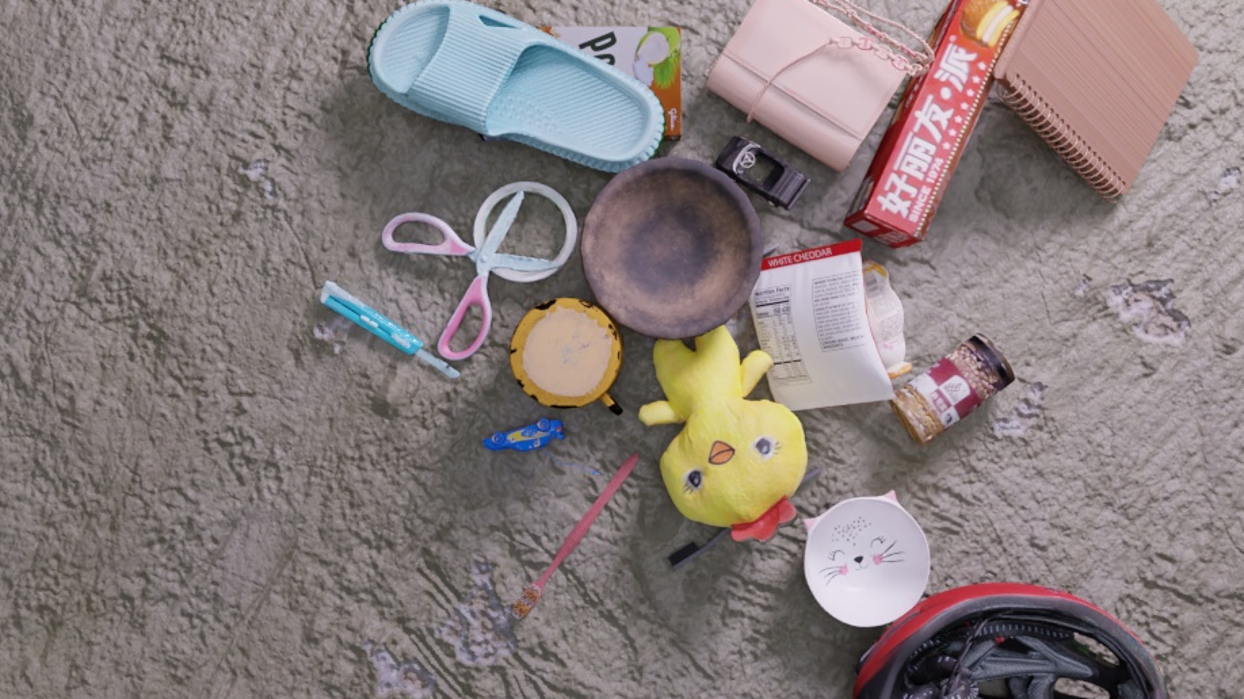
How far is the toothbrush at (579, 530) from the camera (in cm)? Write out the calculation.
Edges: (633, 453), (515, 618)
Physical size parallel to the image plane ≈ 18.7 cm
Apparent size = √((633 − 515)² + (618 − 453)²) = 203 px
Focal length ≈ 1240 px
Depth = focal length × physical size / apparent size = 1240 × 18.7 / 203 = 114.2 cm
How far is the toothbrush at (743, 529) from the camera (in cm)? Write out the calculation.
Edges: (669, 565), (818, 475)
Physical size parallel to the image plane ≈ 16.1 cm
Apparent size = √((818 − 669)² + (565 − 475)²) = 174 px
Depth = focal length × physical size / apparent size = 1240 × 16.1 / 174 = 114.7 cm
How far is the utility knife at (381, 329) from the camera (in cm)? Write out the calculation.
Edges: (320, 289), (457, 378)
Physical size parallel to the image plane ≈ 15.0 cm
Apparent size = √((457 − 320)² + (378 − 289)²) = 163 px
Depth = focal length × physical size / apparent size = 1240 × 15.0 / 163 = 114.1 cm
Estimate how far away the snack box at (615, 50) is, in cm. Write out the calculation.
Edges: (539, 28), (680, 29)
Physical size parallel to the image plane ≈ 13.1 cm
Apparent size = √((680 − 539)² + (29 − 28)²) = 141 px
Depth = focal length × physical size / apparent size = 1240 × 13.1 / 141 = 115.2 cm
